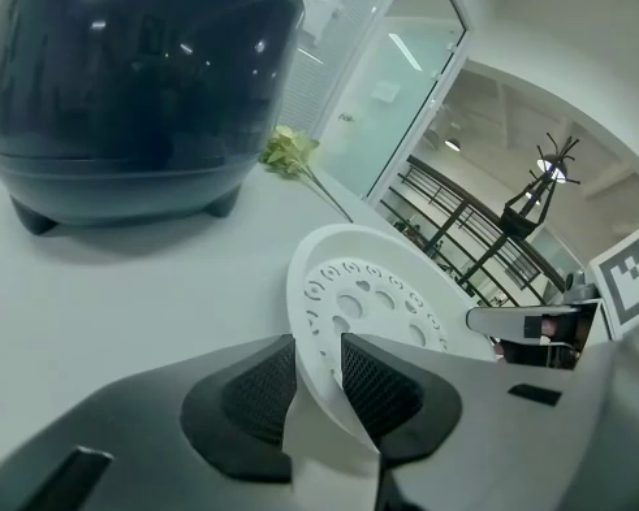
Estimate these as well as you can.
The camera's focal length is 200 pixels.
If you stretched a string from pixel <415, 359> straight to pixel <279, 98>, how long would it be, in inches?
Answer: approximately 8.6 in
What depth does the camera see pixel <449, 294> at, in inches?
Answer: approximately 8.0 in
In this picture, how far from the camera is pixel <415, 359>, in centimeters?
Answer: approximately 7.7 cm
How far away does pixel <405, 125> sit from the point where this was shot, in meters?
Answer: approximately 1.508 m
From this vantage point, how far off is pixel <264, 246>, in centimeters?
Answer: approximately 19.8 cm
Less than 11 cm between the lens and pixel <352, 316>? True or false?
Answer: false
